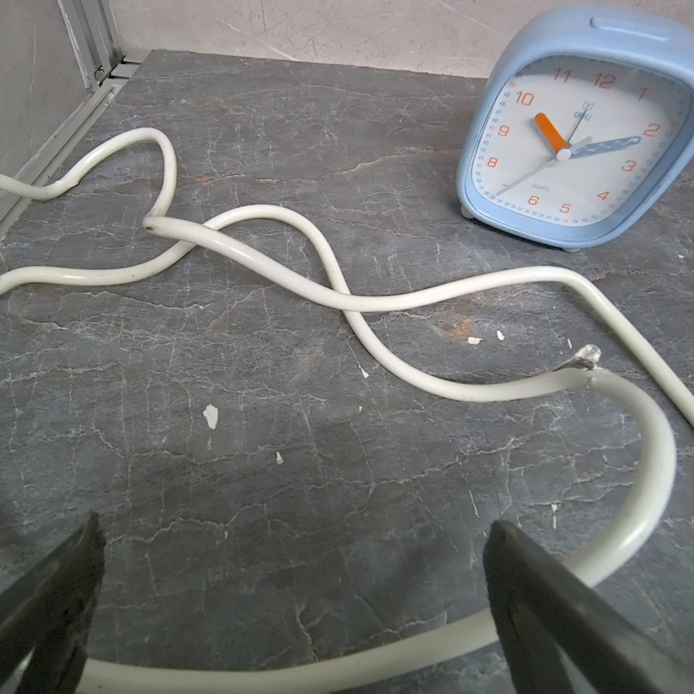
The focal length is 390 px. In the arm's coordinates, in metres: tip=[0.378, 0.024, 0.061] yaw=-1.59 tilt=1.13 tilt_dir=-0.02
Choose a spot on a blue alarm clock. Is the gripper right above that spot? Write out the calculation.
Blue alarm clock: pixel (582, 132)
Spot straight below the gripper: (291, 581)
Gap right in the picture: about 0.141 m
Gap up in the picture: about 0.168 m
Picture right, in the arm's axes = (cos(yaw), sin(yaw)) = (cos(-1.59), sin(-1.59)) = (-0.019, -1.000)
Picture up, in the arm's axes = (-sin(yaw), cos(yaw)) = (1.000, -0.019)
Move = gap right * picture right + gap up * picture up = 0.141 * (-0.019, -1.000) + 0.168 * (1.000, -0.019) = (0.165, -0.144) m
Goal = tip + move = (0.378, 0.024) + (0.165, -0.144) = (0.543, -0.120) m
Length of the move = sqrt(0.165^2 + (-0.144)^2) = 0.219 m
Lined up (within 0.02 m)? 0.219 >= 0.02, so no
